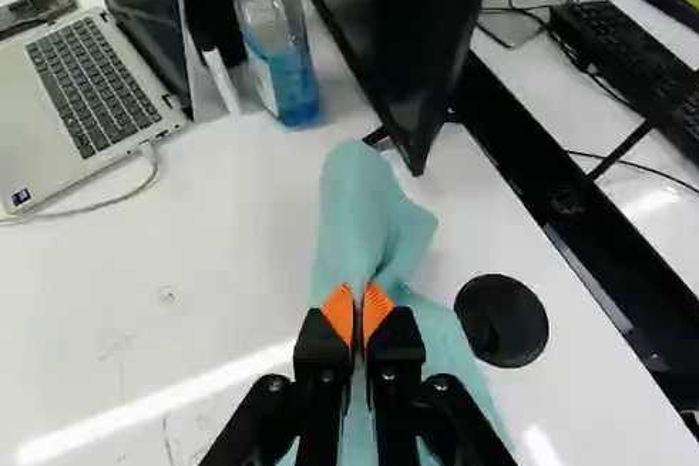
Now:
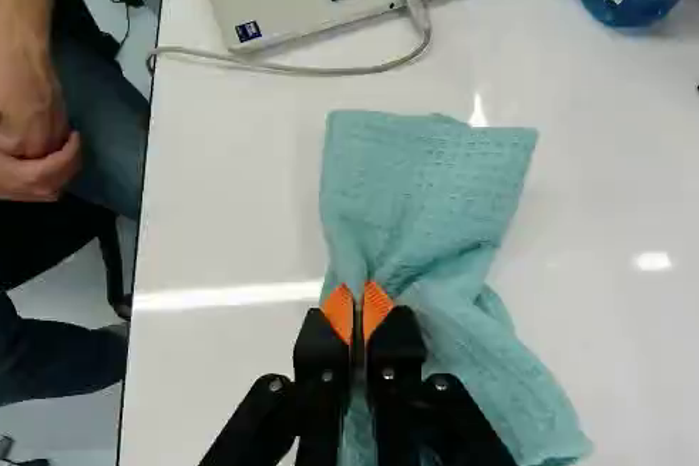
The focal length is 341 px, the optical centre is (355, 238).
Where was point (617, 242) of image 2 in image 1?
[289, 274]
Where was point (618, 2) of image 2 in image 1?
[276, 112]
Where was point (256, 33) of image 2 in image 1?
[27, 197]
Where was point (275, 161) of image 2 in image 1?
[47, 285]
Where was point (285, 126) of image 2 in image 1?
[54, 257]
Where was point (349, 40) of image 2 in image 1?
[102, 182]
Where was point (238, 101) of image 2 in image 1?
[19, 249]
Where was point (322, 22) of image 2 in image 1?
[77, 175]
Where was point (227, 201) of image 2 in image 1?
[11, 325]
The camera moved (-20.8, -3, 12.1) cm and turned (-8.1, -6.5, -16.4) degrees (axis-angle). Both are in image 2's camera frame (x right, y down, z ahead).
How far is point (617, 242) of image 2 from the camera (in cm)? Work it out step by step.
Same point in image 1: (289, 274)
Lens distortion: small
With the camera's turn undone = (289, 274) rotated by (8.1, 6.5, 16.4) degrees = (328, 212)
Parallax in x = 328 − 617 = -289 px
Pixels from centre = 328 − 355 = -27 px
Depth = (focal length × move right − pixels from centre × move ahead) / parallax = (341 × (-20.8) − (-27) × 12.1) / (-289) = (-7092.8 − (-326.7)) / (-289) = -6766.1 / (-289) = 23.4 cm
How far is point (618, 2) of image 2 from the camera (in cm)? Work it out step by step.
Same point in image 1: (276, 112)
Lens distortion: small
With the camera's turn undone = (276, 112) rotated by (8.1, 6.5, 16.4) degrees = (359, 44)
Parallax in x = 359 − 618 = -259 px
Pixels from centre = 359 − 355 = 4 px
Depth = (focal length × move right − pixels from centre × move ahead) / parallax = (341 × (-20.8) − 4 × 12.1) / (-259) = (-7092.8 − 48.4) / (-259) = -7141.2 / (-259) = 27.6 cm
